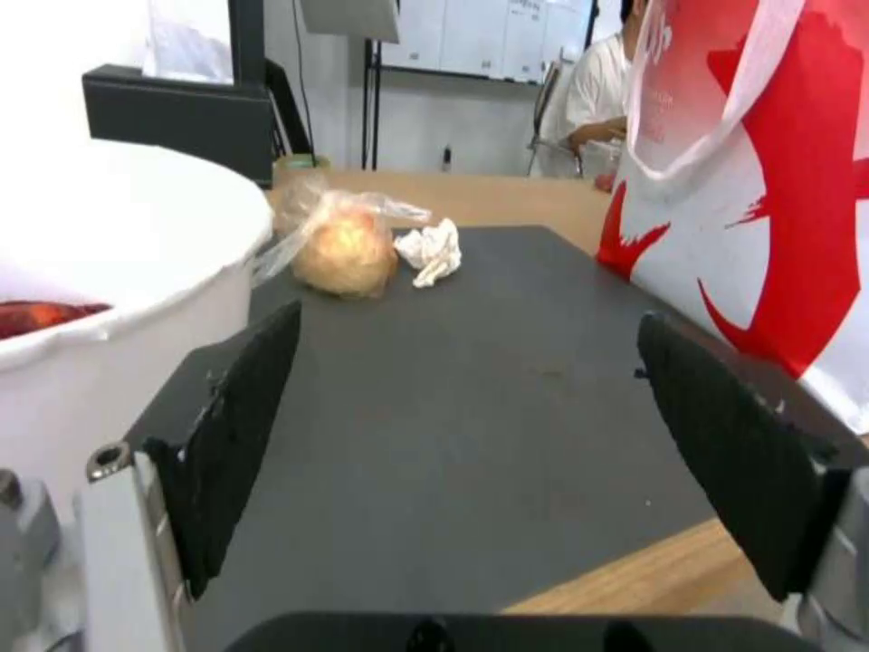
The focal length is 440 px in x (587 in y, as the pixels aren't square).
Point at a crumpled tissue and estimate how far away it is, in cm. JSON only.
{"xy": [434, 254], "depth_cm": 41.6}
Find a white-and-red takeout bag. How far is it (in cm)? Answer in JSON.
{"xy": [778, 182], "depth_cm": 31.9}
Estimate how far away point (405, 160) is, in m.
3.200
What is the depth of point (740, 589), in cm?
22.4
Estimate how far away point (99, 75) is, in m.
0.505
